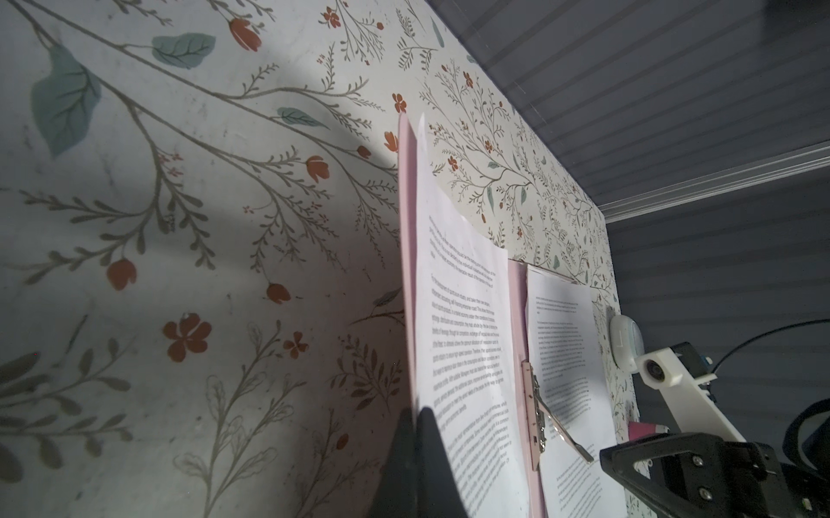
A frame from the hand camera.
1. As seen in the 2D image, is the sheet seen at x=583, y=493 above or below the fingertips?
below
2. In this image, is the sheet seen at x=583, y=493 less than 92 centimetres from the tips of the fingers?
yes
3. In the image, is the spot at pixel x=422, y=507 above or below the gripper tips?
below
